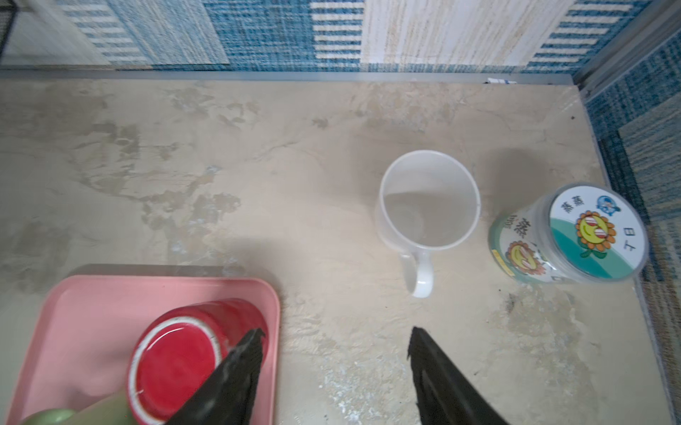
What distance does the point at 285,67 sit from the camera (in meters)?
0.390

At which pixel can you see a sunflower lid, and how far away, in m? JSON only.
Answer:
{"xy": [575, 236], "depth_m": 0.202}

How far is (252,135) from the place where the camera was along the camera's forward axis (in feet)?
1.108

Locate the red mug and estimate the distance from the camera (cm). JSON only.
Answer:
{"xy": [176, 353], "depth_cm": 18.5}

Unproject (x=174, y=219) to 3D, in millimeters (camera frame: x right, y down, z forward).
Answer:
(-207, 12, 305)

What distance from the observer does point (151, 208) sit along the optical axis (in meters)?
0.310

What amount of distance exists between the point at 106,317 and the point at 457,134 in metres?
0.482

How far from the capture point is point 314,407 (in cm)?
24.5

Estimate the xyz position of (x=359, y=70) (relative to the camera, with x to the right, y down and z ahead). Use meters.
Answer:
(0.038, -0.212, 0.391)

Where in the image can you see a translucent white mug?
(429, 200)

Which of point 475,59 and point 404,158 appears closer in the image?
point 404,158

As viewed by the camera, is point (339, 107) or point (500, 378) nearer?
point (500, 378)

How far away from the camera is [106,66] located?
39.2cm

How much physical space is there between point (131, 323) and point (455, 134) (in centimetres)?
45.5

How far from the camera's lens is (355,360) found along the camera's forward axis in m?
0.256

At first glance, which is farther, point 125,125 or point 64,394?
point 125,125

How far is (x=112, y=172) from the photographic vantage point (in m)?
0.327

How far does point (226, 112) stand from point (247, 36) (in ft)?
0.350

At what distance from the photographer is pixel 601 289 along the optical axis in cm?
27.0

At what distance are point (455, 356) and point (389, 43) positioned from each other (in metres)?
0.389
